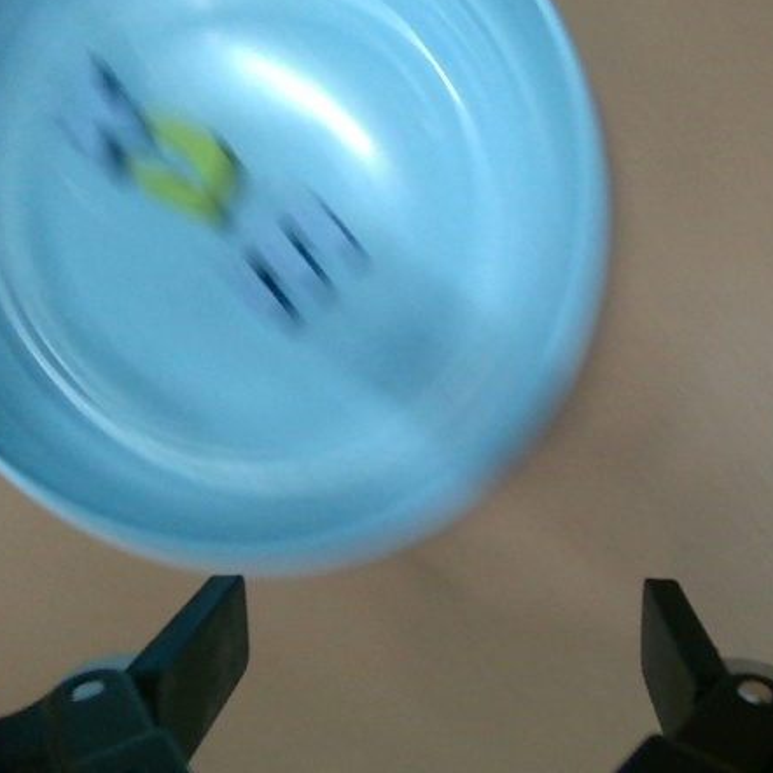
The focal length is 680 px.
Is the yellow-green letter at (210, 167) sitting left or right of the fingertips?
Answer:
left
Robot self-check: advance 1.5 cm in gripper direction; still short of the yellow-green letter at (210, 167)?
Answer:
yes
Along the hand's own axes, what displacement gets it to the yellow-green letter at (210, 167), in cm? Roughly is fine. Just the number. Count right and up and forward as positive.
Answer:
[-7, 11, 4]
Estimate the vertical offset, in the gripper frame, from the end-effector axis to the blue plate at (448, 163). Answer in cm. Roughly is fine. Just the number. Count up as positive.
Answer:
12
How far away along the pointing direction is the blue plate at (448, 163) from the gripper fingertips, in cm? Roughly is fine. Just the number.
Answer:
4
